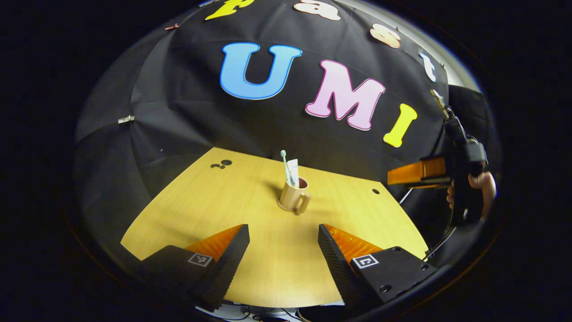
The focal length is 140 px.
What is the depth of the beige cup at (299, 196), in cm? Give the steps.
True size ~ 9.5 cm
Edges: (282, 189), (309, 200)
Size in the image = sqrt((309 - 282)**2 + (200 - 189)**2) = 29 px
Distance = focal length * true size / size in the image = 140 * 9.5 / 29 = 45.9 cm
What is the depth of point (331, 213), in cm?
48.6
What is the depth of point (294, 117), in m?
0.61
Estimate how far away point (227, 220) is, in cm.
36.9
